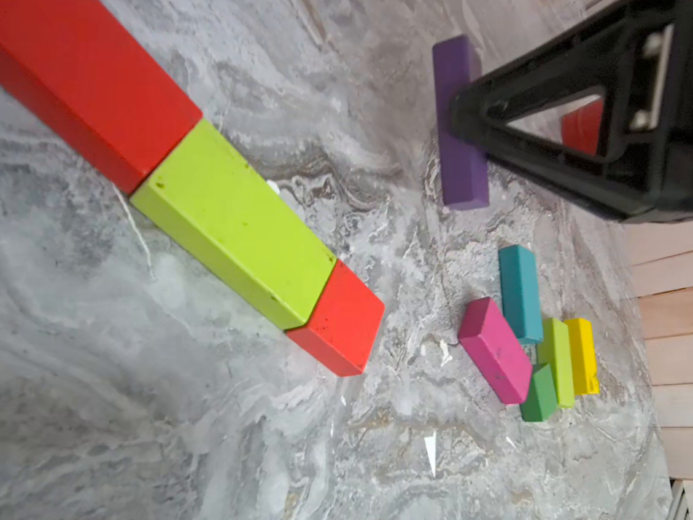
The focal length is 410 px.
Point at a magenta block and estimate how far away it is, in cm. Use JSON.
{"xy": [487, 338], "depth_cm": 22.4}
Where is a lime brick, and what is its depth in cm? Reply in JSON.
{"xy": [205, 198], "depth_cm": 11.8}
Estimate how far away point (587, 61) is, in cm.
14.5
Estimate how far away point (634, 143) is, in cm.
14.0
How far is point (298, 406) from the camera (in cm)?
14.8
